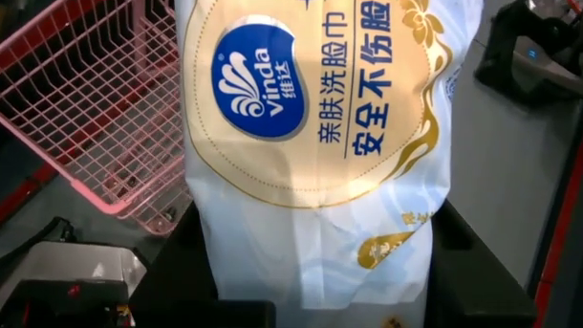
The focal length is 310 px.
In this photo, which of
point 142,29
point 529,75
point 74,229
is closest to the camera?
point 142,29

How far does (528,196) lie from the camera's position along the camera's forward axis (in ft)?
5.274

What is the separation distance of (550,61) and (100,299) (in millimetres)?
2056

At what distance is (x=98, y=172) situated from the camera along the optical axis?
1.104 meters

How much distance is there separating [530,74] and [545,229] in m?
0.778

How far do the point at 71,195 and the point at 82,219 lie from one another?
9.4 centimetres

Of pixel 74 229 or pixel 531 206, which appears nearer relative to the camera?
pixel 74 229

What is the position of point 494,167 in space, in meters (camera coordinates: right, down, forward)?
(1.012, 0.020, 1.572)

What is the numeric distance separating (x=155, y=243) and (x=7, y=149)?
555mm

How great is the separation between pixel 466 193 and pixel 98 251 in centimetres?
152.0

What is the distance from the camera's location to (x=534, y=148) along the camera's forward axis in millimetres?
1684

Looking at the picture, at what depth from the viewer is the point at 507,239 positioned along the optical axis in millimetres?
1516

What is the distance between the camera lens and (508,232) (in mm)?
1525

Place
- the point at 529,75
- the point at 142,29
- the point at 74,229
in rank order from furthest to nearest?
the point at 529,75
the point at 74,229
the point at 142,29

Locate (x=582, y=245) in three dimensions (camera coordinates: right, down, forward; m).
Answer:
(1.382, 0.385, 1.503)

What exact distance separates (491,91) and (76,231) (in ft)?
6.526

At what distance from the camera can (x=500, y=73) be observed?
1561mm

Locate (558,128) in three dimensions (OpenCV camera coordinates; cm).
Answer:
(149.8, -20.0, 177.5)

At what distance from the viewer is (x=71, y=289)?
0.845m

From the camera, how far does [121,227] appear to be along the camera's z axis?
3.720 ft

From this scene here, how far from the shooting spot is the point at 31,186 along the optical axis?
3.336 feet

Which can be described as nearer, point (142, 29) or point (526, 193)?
point (142, 29)

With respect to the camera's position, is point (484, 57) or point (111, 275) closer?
point (111, 275)
